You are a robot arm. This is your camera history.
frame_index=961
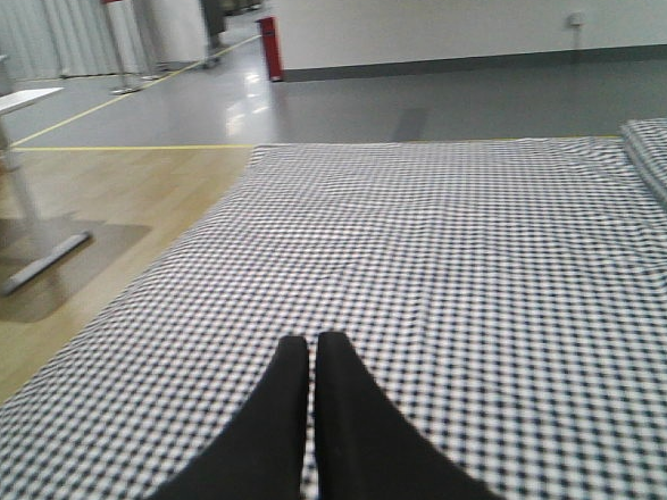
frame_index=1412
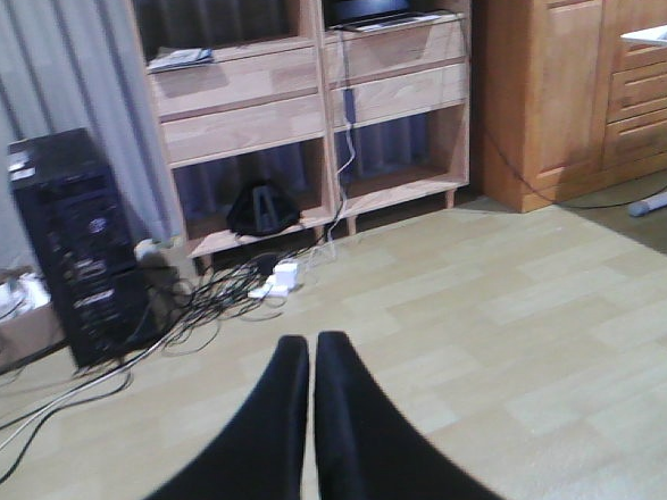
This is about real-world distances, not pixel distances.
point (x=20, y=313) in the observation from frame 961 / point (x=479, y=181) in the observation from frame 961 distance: 1.7 m.
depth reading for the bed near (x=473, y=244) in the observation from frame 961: 1.1 m.
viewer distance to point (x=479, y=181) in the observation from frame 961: 1.4 m.
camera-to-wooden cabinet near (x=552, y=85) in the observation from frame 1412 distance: 2.1 m.
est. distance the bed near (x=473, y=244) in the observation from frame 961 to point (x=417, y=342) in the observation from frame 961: 0.3 m.
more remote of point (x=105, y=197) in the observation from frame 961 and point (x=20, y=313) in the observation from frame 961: Point (x=105, y=197) in the observation from frame 961.
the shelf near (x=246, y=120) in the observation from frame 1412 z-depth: 1.9 m.
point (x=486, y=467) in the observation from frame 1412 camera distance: 1.2 m.
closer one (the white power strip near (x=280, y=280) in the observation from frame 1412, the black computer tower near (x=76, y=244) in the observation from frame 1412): The black computer tower.
